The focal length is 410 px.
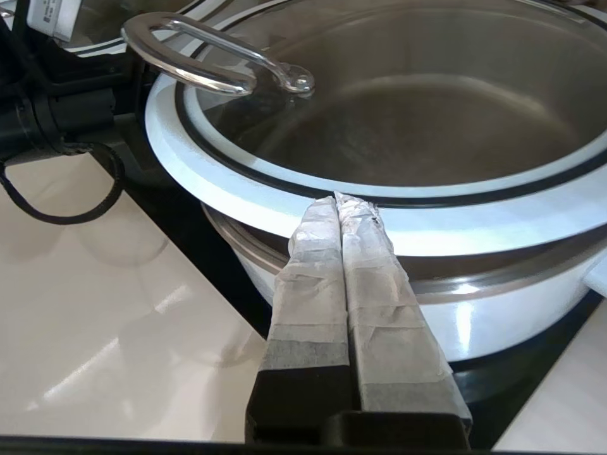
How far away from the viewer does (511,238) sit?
17.2 cm

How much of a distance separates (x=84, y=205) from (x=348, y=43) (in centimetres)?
35.2

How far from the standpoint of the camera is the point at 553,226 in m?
0.17

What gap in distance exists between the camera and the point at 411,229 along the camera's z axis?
0.17 metres

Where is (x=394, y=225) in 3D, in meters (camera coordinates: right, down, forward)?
(0.039, -0.001, 0.176)

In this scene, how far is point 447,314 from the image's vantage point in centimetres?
22.6

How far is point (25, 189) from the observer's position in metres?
0.53

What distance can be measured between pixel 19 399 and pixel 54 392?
3.2 centimetres

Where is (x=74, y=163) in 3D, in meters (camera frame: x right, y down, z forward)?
(-0.307, -0.086, 0.547)

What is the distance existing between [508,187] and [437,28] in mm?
246

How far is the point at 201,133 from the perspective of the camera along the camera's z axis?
0.24 metres

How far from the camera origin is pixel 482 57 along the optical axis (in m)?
0.36

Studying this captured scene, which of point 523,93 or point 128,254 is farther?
point 128,254

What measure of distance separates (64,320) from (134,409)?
0.423 ft

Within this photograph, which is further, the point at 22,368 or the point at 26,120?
the point at 22,368

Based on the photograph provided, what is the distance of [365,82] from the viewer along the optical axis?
1.350 feet

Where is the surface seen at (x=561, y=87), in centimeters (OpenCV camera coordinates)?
(19.7, -10.7, 31.0)

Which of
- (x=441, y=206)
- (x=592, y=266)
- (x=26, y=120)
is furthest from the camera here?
(x=26, y=120)

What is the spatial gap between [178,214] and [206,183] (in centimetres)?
25.6

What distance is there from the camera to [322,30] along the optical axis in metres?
0.38

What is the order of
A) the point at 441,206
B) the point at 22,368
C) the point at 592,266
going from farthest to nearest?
the point at 22,368 > the point at 592,266 > the point at 441,206

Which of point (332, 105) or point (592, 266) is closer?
point (592, 266)

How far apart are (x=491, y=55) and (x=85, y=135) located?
0.34 m
